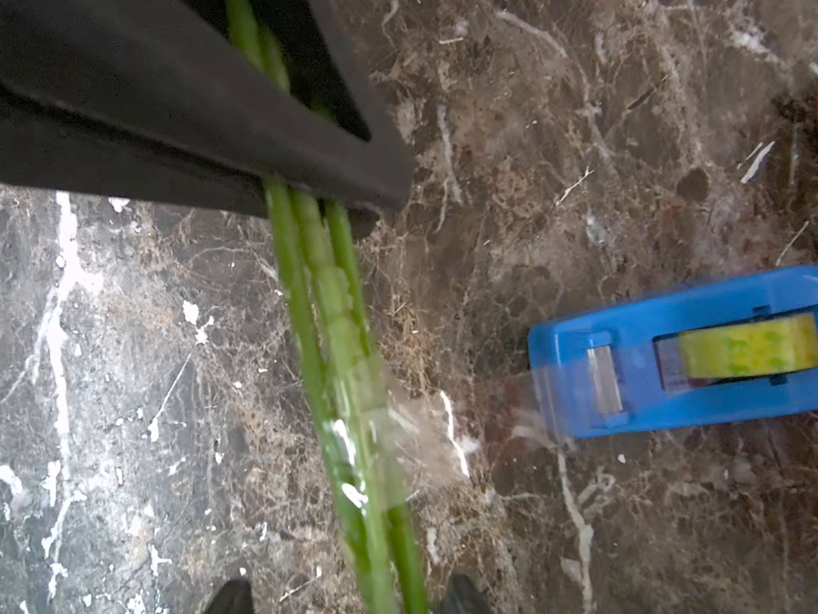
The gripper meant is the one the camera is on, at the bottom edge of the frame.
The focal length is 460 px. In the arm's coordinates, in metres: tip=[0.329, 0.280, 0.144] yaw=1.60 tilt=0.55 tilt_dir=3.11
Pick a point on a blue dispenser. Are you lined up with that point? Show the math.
Blue dispenser: pixel (616, 363)
Spot straight below the gripper: (347, 602)
Offset right in the image ~ 0.113 m
Offset up in the image ~ 0.049 m
Image right, in the arm's axes = (cos(yaw), sin(yaw)) = (cos(1.60), sin(1.60)) = (-0.029, 1.000)
Image up, in the arm's axes = (-sin(yaw), cos(yaw)) = (-1.000, -0.029)
Move = offset right * image right + offset up * image up = 0.113 * (-0.029, 1.000) + 0.049 * (-1.000, -0.029) = (-0.052, 0.112) m
Target = tip + move = (0.329, 0.280) + (-0.052, 0.112) = (0.277, 0.392) m
Length of the move = sqrt((-0.052)**2 + 0.112**2) = 0.123 m
Lined up (within 0.02 m)? 0.123 >= 0.02, so no
